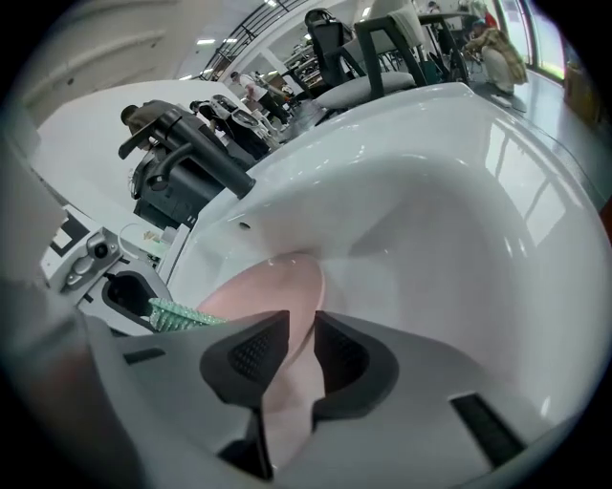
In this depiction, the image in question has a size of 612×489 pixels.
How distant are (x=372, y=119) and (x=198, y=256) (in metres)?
0.474

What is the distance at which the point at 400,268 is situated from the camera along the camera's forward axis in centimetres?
13.7

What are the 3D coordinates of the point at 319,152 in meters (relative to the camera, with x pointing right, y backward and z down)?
(0.016, -0.150, -0.102)

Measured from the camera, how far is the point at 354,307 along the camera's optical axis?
0.514ft

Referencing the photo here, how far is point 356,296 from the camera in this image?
0.528ft

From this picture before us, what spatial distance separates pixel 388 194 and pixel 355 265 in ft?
0.321

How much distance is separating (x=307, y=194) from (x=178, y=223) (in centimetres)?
147.7

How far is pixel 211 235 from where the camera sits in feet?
0.968

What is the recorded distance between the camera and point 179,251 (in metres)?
0.612

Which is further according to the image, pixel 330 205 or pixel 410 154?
pixel 330 205

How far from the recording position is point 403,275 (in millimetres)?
133

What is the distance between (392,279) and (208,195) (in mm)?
1260

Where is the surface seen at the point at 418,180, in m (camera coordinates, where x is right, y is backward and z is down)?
(0.084, -0.087, -0.046)

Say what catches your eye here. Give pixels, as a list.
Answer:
- scrubber (182, 312)

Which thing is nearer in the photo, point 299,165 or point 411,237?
point 411,237

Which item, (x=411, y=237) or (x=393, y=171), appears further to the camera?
(x=411, y=237)

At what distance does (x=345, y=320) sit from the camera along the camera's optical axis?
0.087 m

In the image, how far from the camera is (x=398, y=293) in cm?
13.1
